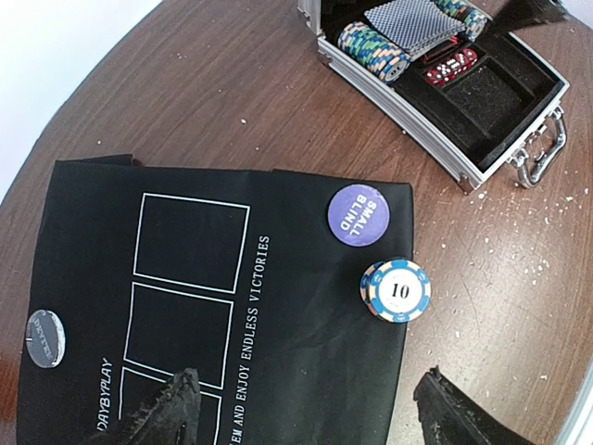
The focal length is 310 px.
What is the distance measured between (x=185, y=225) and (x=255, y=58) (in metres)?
0.199

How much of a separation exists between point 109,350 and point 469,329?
0.306 metres

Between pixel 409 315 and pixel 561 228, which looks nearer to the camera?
pixel 409 315

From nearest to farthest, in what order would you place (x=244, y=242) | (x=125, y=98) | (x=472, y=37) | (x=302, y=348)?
(x=302, y=348), (x=244, y=242), (x=472, y=37), (x=125, y=98)

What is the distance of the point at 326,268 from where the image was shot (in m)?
0.233

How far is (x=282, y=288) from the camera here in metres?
0.232

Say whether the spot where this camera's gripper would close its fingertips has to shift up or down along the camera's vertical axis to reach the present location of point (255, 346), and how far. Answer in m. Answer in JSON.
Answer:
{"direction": "down", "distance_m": 0.034}

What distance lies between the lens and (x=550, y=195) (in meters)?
0.239

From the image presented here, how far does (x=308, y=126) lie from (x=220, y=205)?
107mm

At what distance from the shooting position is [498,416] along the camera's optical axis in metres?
0.194

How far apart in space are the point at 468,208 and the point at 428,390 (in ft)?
0.659

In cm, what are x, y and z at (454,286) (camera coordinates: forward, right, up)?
(22.7, 11.9, -4.3)

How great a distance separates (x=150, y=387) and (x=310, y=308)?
0.153 meters

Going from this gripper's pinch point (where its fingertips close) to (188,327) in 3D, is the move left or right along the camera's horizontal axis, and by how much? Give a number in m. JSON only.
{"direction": "left", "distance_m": 0.094}

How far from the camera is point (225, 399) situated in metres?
0.212

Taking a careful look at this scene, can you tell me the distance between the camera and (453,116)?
25.4 centimetres

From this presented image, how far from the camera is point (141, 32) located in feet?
1.139

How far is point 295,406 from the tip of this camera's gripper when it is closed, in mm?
138

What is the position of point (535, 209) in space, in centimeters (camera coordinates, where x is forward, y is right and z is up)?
(23.7, 21.5, 2.1)

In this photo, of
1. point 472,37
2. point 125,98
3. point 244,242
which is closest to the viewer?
point 244,242

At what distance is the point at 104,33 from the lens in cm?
33.1

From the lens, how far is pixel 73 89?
0.338 meters

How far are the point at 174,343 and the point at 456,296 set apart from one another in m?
0.229

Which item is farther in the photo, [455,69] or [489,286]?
[455,69]

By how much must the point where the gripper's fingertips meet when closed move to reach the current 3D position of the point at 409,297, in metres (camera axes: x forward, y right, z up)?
(0.092, 0.064, 0.011)

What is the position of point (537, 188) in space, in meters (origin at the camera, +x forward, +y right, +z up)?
(0.242, 0.224, 0.041)

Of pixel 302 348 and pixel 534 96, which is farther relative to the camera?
pixel 534 96
